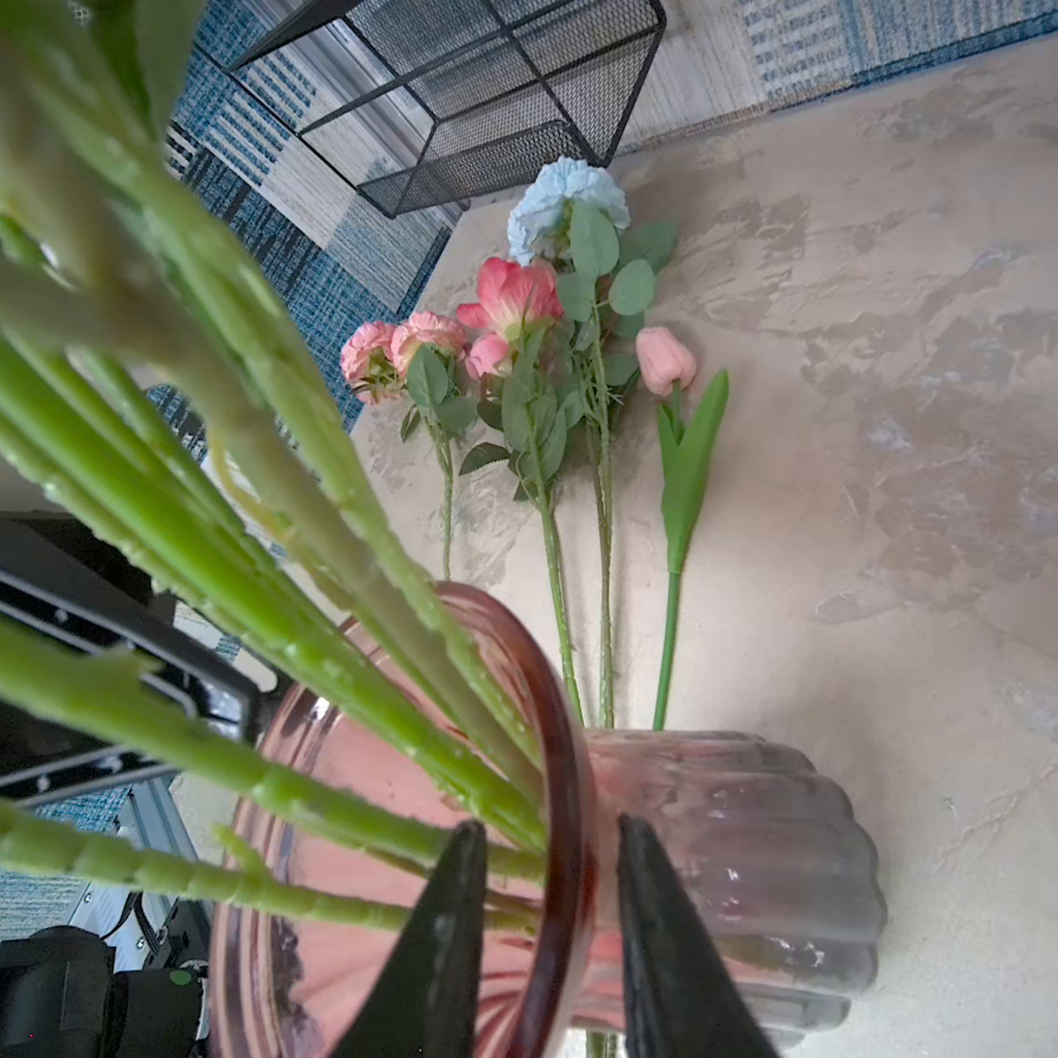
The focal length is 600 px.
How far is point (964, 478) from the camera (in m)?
0.278
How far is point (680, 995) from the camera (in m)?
0.062
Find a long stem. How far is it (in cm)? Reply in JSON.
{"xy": [661, 707], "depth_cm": 32.4}
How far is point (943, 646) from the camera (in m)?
0.257
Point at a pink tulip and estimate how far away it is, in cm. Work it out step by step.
Location: (666, 361)
Endpoints: (647, 327), (676, 384)
Size in pixels = sqrt((676 - 647)**2 + (384 - 327)**2) = 64 px
Actual size ~ 4.3 cm
Distance = focal length * actual size / size in pixels = 600 * 4.3 / 64 = 40.3 cm
